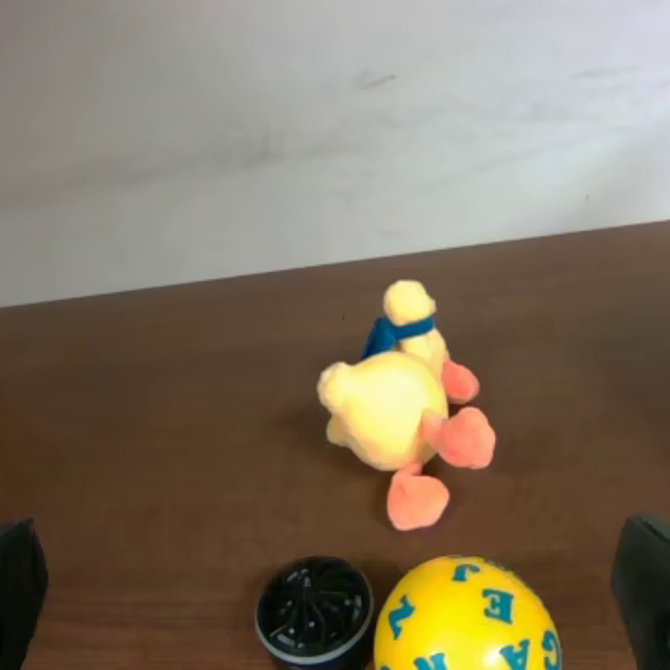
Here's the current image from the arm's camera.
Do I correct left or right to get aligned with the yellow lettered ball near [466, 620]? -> Pretty sure it's right.
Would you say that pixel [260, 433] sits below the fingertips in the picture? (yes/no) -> No.
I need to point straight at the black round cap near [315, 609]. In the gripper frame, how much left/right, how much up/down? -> To center the black round cap near [315, 609] on the tool axis, the gripper moves 7 millimetres to the left and 142 millimetres down.
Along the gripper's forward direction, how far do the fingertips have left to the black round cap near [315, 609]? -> The black round cap near [315, 609]: 106 millimetres.
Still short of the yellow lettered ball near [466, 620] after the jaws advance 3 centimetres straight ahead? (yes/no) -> yes
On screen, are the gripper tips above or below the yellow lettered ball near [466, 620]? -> In the picture, the gripper tips are above the yellow lettered ball near [466, 620].
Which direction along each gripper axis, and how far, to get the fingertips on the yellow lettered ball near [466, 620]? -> It's 47 millimetres to the right, 108 millimetres down and 73 millimetres forward.
